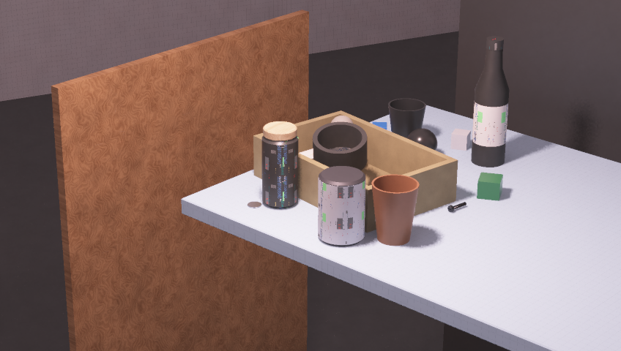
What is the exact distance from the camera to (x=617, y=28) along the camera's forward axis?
101.35 inches

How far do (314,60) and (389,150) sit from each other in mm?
3590

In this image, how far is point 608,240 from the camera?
2.191 meters

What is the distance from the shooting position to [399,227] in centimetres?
215.1

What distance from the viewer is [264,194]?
90.20 inches

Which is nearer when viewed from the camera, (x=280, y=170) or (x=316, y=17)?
(x=280, y=170)

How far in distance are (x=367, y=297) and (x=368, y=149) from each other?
5.174 ft

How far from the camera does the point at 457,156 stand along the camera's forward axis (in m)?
2.511

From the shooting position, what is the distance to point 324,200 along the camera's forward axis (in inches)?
84.34

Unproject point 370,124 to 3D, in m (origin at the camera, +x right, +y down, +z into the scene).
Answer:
(0.106, -0.090, 2.446)

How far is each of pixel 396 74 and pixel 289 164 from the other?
11.789 ft

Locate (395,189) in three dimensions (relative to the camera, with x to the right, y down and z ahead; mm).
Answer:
(135, 23, 2192)

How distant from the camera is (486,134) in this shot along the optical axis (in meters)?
2.439

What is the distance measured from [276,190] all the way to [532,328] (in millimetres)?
538

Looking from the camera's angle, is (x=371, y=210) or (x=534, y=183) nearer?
(x=371, y=210)

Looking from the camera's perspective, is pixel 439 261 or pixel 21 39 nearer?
pixel 439 261

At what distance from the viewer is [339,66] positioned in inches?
231.96
